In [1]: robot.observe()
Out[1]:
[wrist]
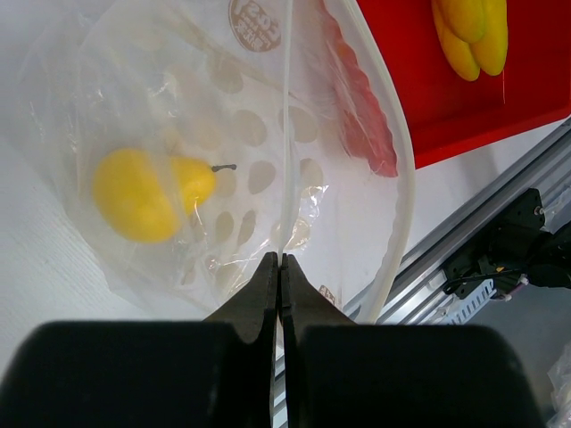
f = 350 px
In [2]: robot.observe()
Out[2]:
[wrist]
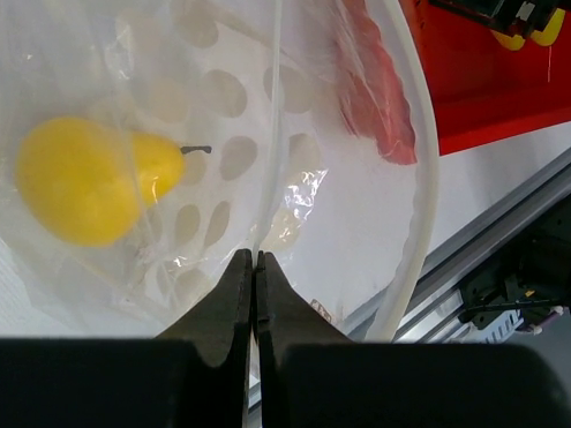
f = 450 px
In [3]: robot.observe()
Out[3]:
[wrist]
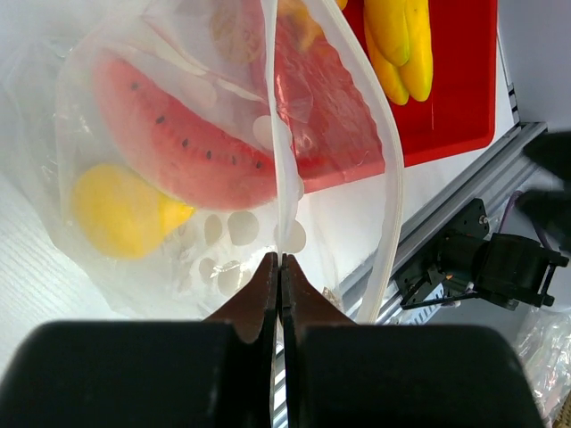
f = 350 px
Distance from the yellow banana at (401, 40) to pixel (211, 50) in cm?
18.6
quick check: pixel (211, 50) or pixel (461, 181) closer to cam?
pixel (211, 50)
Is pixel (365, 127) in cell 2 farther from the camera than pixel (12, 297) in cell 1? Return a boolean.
True
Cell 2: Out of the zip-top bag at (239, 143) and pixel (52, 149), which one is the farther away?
zip-top bag at (239, 143)
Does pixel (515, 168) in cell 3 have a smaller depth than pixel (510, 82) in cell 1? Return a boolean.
False
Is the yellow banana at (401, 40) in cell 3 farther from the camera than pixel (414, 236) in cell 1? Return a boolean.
False
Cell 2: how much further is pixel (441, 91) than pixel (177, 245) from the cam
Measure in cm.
8.1
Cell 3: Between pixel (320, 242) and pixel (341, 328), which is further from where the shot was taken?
pixel (320, 242)
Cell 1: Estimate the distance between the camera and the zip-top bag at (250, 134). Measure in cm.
33.4
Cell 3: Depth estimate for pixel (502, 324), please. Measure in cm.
65.4
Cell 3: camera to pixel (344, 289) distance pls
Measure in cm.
45.1
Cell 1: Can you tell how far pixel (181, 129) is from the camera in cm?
30.9
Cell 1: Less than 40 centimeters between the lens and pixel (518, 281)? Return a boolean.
False
